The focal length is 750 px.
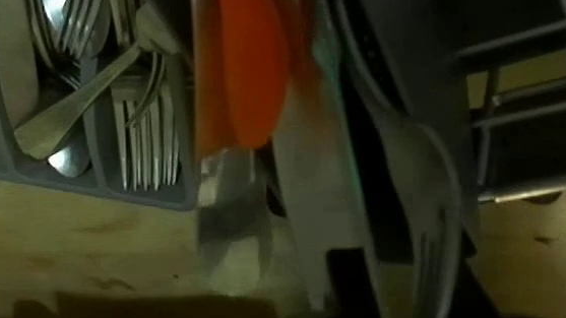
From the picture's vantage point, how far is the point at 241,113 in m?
0.204

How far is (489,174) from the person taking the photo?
0.276 metres

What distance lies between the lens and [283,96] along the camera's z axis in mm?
205

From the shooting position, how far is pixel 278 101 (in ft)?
0.673

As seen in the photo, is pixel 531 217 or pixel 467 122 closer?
pixel 467 122

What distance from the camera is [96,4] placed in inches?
14.92

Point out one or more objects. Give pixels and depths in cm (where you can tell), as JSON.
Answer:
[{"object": "fork", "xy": [433, 186]}, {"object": "knife-like blade", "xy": [312, 157], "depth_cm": 19.8}, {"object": "orange utensil", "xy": [250, 54], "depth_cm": 20.5}]

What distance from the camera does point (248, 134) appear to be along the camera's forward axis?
0.204m

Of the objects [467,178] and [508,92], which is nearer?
[467,178]

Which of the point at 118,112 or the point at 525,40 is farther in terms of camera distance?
the point at 118,112

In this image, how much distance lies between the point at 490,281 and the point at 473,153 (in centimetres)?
21.4

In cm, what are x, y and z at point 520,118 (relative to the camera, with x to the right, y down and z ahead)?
(9.1, -1.5, 29.3)

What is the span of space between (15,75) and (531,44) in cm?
27.5

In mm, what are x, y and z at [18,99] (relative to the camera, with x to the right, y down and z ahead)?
(-154, -35, 432)

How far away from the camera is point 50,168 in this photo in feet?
1.500

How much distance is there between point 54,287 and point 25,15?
0.957 feet

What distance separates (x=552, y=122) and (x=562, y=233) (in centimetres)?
16.6

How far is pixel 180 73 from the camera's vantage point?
0.376 metres
